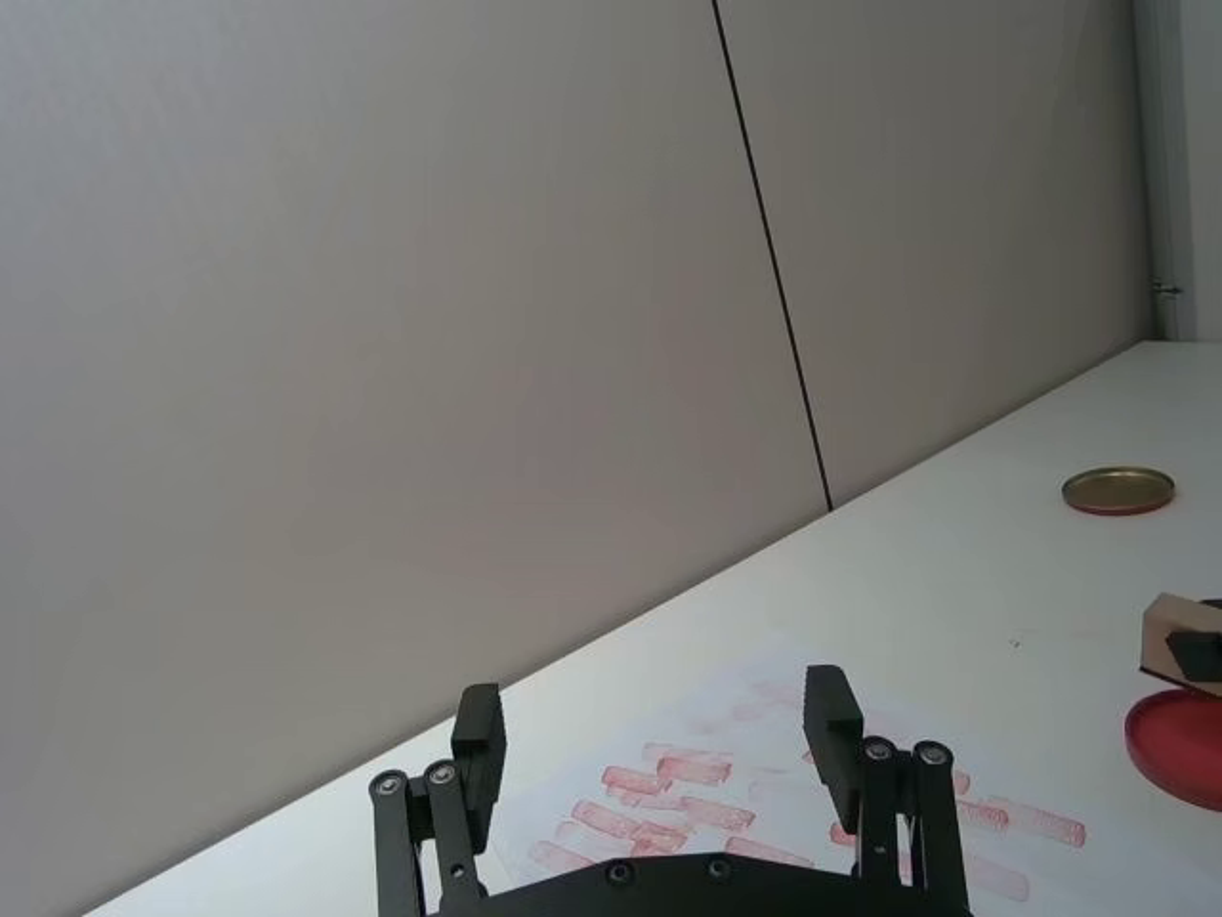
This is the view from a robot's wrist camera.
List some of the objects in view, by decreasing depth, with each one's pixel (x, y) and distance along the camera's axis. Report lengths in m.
1. gold metal lid: [1121, 490], 0.511 m
2. white paper sheet: [726, 767], 0.364 m
3. red round ink pad: [1173, 736], 0.319 m

